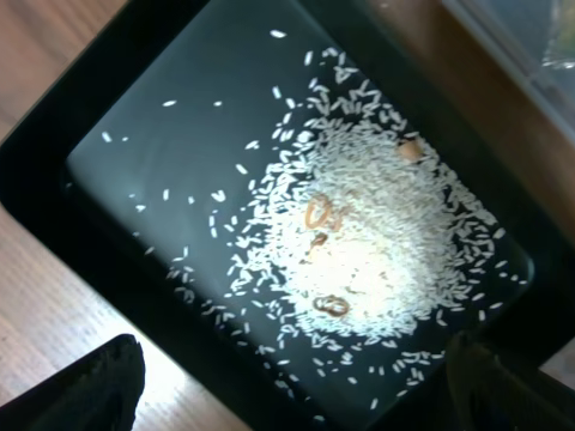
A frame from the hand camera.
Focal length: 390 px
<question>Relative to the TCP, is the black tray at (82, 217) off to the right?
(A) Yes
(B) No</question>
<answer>(B)</answer>
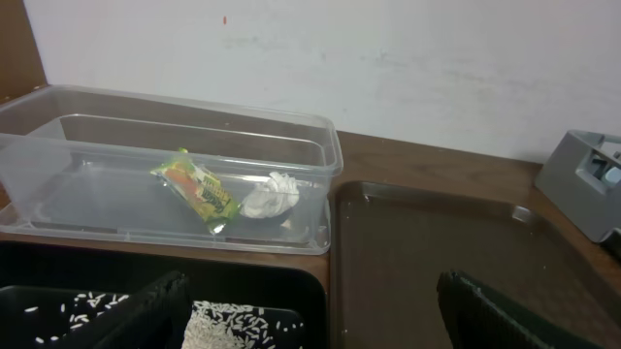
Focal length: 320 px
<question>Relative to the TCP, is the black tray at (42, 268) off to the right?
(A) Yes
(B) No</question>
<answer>(B)</answer>
